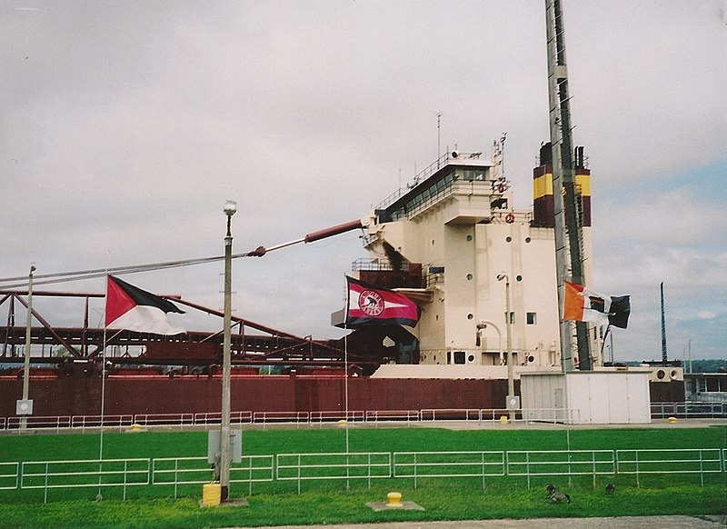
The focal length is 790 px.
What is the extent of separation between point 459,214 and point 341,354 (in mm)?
11941

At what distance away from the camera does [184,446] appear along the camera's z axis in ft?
91.1

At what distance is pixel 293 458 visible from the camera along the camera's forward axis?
23672 millimetres

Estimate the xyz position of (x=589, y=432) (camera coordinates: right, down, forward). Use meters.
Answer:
(9.27, 6.88, 32.47)

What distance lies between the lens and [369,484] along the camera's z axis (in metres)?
18.0

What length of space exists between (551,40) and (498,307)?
16479 mm

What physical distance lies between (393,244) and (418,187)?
13.2ft

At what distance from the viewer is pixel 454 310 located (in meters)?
47.1

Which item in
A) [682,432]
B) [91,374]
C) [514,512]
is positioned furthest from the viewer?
[91,374]

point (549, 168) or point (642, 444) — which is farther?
point (549, 168)

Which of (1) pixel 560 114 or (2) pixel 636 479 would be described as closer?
(2) pixel 636 479

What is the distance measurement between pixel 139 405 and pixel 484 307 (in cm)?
2060

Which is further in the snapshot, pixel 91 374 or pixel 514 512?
pixel 91 374

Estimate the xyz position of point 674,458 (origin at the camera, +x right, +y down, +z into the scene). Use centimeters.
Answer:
(894, 558, 2273)

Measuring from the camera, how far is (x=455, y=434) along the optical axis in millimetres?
32969

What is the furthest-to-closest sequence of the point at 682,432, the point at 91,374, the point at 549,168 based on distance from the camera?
the point at 549,168 → the point at 91,374 → the point at 682,432

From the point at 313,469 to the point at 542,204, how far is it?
3268 cm

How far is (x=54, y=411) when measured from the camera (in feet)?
134

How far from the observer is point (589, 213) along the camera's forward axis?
5153cm

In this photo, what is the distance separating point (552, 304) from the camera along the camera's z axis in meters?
49.0

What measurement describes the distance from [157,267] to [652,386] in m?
38.3

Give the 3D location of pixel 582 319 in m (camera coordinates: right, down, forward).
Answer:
(8.40, 2.10, 30.27)

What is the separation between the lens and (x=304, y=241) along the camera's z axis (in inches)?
781
